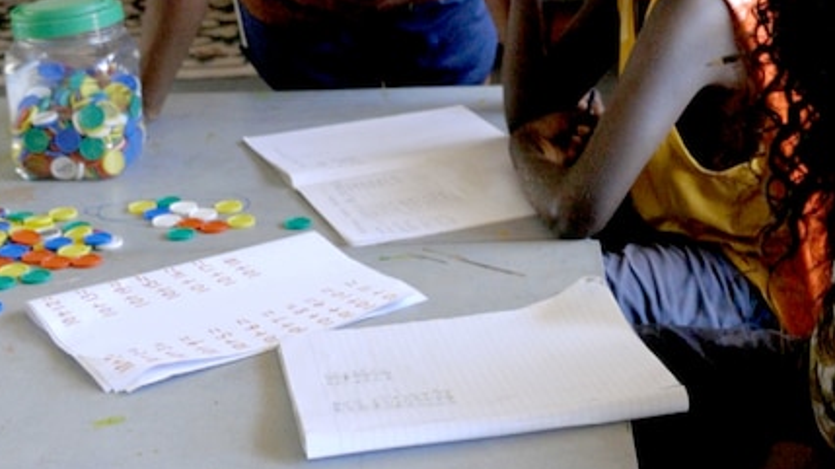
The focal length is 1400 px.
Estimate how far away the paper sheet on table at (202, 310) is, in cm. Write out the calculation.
Edge pixels: (29, 313), (425, 298)
Physical size: about 32.1 cm
Apparent size = sqrt((425 - 29)^2 + (313 - 298)^2) = 396 px
Depth = focal length * physical size / apparent size = 1400 * 32.1 / 396 = 113.5 cm
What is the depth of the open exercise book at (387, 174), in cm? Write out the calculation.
Edge pixels: (243, 140), (532, 215)
Physical size: about 31.1 cm
Apparent size = sqrt((532 - 243)^2 + (215 - 140)^2) = 299 px
Depth = focal length * physical size / apparent size = 1400 * 31.1 / 299 = 145.6 cm
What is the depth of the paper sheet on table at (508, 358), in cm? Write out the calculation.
Edge pixels: (293, 412), (658, 358)
Physical size: about 26.5 cm
Apparent size = sqrt((658 - 293)^2 + (412 - 358)^2) = 369 px
Depth = focal length * physical size / apparent size = 1400 * 26.5 / 369 = 100.5 cm
